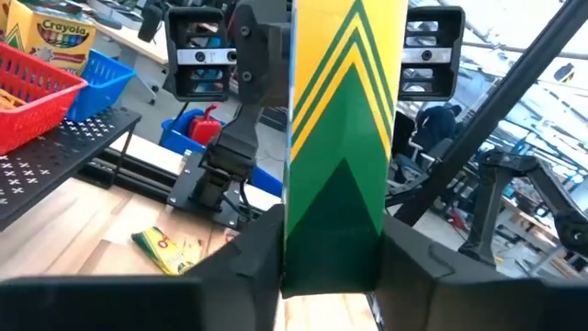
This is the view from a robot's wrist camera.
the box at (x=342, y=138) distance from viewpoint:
3.1 inches
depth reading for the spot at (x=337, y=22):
2.8 inches
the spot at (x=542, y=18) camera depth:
138.3 inches
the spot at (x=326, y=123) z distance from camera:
3.0 inches
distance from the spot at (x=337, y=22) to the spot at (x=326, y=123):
1.0 inches
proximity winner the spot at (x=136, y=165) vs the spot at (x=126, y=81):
the spot at (x=126, y=81)
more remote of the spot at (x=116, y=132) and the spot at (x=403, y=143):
the spot at (x=403, y=143)
